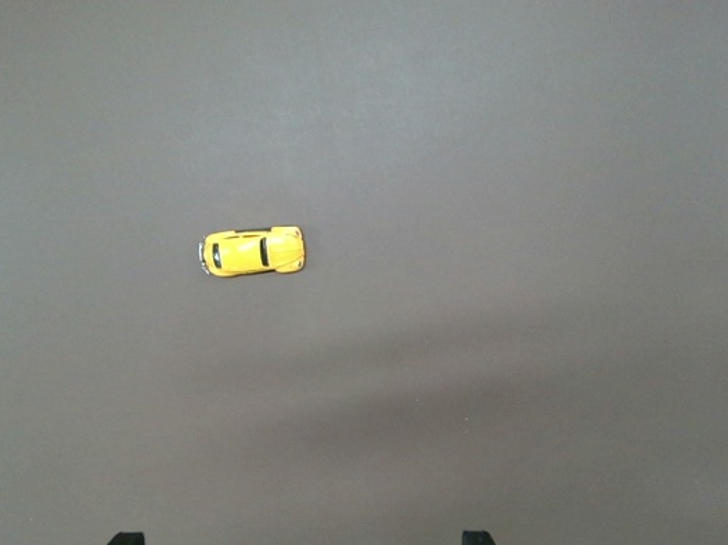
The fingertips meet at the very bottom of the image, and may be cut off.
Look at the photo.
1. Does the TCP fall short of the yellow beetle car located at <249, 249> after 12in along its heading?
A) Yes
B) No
A
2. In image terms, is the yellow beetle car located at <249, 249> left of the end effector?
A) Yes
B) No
A
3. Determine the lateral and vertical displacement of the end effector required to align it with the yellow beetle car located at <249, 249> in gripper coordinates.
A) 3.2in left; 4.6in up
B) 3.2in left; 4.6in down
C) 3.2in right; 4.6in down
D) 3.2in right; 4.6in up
A
